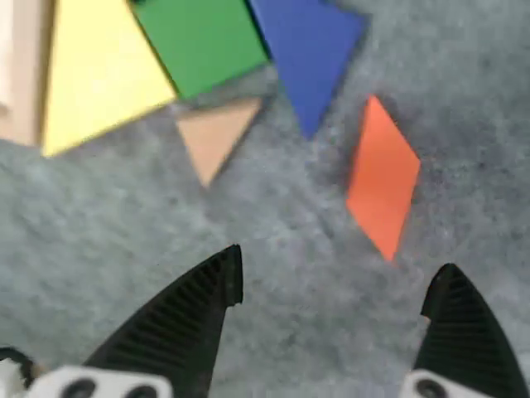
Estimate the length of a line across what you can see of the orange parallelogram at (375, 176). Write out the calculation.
Actual size: about 2.7 cm
Endpoints: (351, 171), (415, 185)
Size in pixels = sqrt((415 - 351)^2 + (185 - 171)^2) = 66 px
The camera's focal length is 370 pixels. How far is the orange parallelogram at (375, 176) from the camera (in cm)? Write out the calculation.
Depth = focal length * actual size / size in pixels = 370 * 2.7 / 66 = 15.1 cm
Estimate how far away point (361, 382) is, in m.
0.237
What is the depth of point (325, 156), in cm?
16.6
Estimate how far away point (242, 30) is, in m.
0.137
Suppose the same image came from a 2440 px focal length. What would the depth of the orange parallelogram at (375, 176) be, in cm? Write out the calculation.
Depth = focal length * actual size / size in pixels = 2440 * 2.7 / 66 = 99.8 cm
